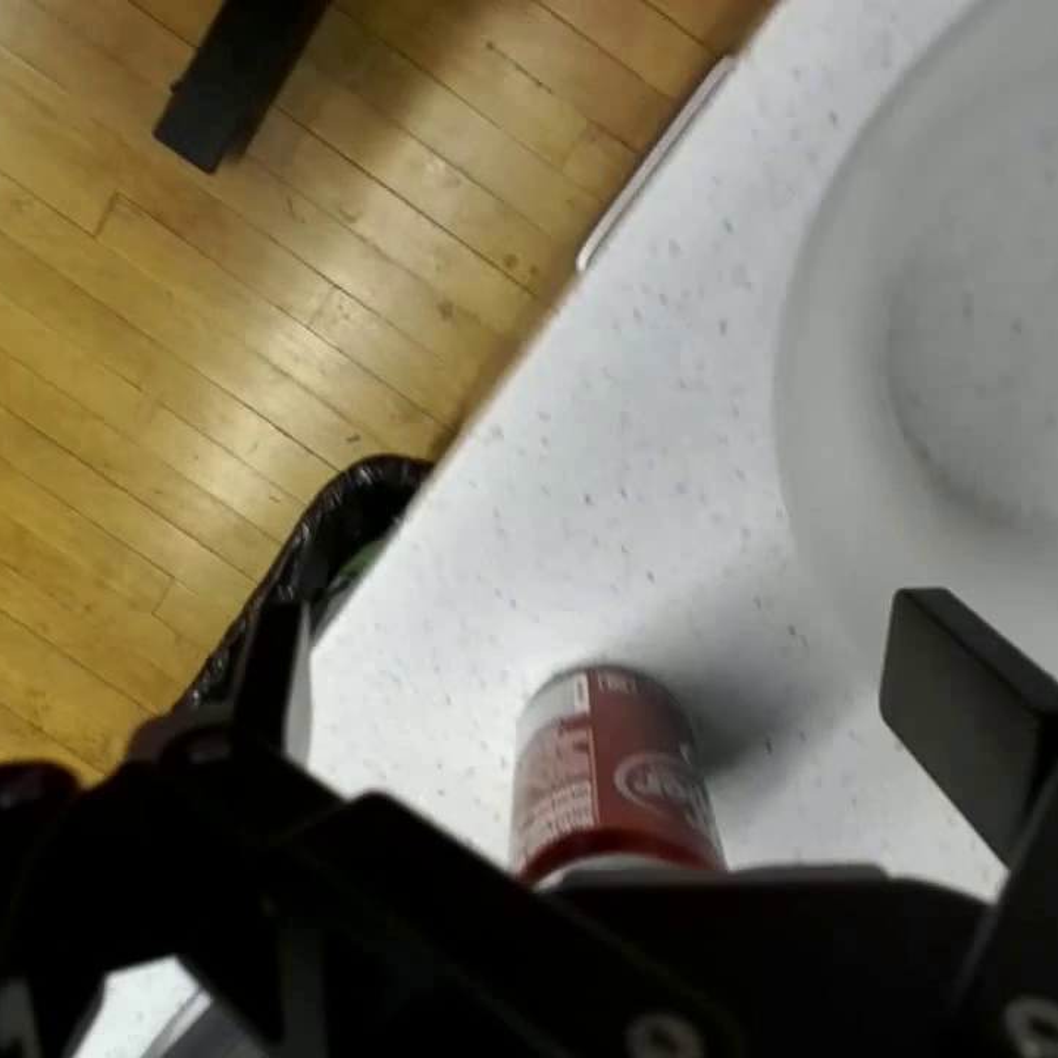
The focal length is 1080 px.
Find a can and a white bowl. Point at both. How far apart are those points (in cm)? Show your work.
Can: pixel (612, 810), depth ~ 26.6 cm
White bowl: pixel (1055, 340), depth ~ 29.9 cm
Offset in the image plane ~ 17.8 cm
Depth offset = 29.9 - 26.6 = 3.3 cm
Straight-line distance = sqrt(offset in the image plane**2 + depth offset**2) = sqrt(17.8**2 + 3.3**2) = 18.1 cm
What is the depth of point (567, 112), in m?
1.096
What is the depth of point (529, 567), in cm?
33.6
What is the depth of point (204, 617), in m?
1.301
